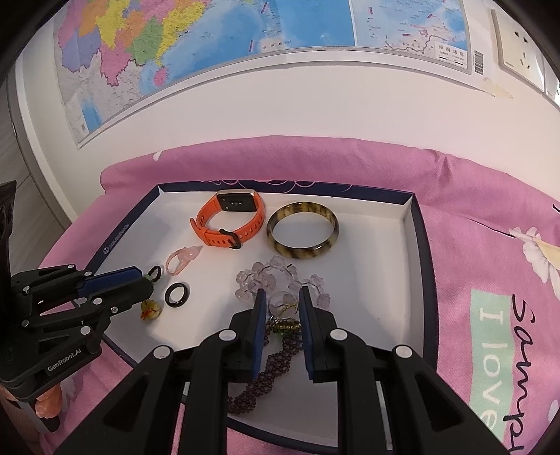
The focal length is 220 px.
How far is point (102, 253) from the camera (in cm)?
17.8
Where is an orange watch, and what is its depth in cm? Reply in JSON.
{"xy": [226, 200], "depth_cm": 20.9}
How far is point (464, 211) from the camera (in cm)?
19.2
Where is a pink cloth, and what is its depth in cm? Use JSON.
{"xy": [457, 193], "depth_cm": 18.7}
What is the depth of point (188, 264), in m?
0.181
